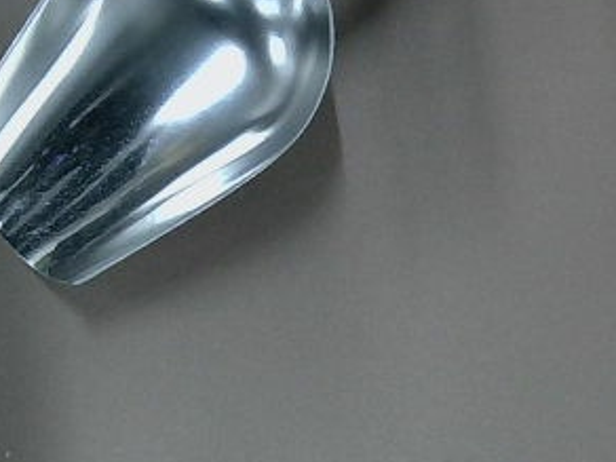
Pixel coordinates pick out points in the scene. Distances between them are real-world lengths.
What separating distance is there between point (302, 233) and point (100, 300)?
0.261ft

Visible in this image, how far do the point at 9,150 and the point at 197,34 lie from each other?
0.077 meters

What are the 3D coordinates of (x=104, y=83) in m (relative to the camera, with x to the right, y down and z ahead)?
(-0.070, -0.051, 0.335)

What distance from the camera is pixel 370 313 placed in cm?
36.4

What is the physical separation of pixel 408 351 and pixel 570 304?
2.46 inches

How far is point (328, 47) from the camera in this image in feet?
1.057

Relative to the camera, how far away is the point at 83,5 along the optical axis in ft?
1.089

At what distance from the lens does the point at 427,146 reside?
37.0cm

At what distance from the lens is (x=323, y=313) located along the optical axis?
0.363m

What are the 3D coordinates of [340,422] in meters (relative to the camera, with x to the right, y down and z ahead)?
(0.012, 0.071, 0.361)

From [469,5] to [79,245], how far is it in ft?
0.554

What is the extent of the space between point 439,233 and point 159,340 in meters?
0.112

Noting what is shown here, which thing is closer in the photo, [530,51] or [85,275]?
[85,275]

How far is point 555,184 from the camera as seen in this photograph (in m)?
0.372

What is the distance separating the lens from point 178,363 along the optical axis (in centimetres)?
35.8

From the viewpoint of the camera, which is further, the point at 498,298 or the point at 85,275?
the point at 498,298

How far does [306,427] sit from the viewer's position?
360 mm

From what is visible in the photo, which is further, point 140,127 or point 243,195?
point 243,195

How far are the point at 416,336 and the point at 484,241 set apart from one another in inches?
1.70

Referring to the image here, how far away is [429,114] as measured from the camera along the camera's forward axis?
0.371 m

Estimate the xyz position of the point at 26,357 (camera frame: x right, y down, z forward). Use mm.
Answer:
(-105, 47, 354)
